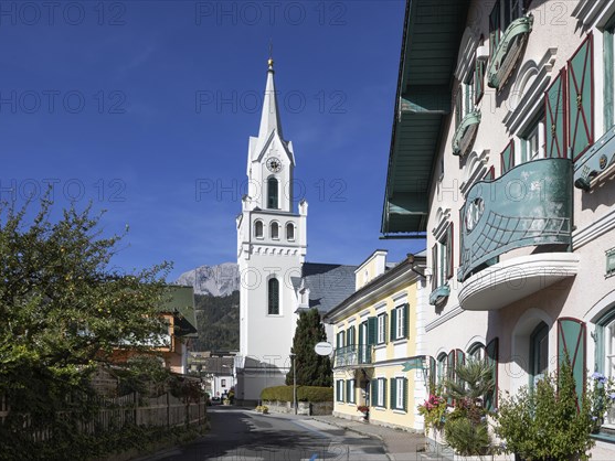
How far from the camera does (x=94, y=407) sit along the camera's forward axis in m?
14.1

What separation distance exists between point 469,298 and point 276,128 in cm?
5968

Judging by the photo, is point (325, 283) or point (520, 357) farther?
point (325, 283)

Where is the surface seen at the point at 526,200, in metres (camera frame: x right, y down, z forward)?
(2.62, -0.36, 8.61)

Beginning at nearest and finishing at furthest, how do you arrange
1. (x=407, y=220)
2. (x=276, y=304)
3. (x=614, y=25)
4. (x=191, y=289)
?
(x=614, y=25) < (x=407, y=220) < (x=191, y=289) < (x=276, y=304)

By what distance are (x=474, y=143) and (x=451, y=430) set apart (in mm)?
5314

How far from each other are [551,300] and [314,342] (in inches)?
1663

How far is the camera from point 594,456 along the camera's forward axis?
303 inches

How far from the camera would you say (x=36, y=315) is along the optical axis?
1309cm

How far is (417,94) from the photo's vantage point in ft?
53.5

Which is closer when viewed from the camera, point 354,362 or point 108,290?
point 108,290

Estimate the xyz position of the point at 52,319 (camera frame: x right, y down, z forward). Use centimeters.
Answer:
(-459, 160, 1288)

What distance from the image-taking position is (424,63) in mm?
15756

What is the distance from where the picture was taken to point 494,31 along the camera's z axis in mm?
12408

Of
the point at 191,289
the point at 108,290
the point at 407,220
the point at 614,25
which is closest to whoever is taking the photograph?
the point at 614,25

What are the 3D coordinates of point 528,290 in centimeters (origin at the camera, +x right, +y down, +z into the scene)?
(291, 79, 947)

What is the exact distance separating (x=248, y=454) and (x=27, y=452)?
7353 mm

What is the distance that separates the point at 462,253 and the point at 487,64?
12.3 feet

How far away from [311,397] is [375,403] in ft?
52.1

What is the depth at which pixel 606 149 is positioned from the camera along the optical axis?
7.24 m

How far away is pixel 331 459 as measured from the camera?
1713 cm

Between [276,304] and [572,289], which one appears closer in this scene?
[572,289]

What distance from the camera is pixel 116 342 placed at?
47.4 feet
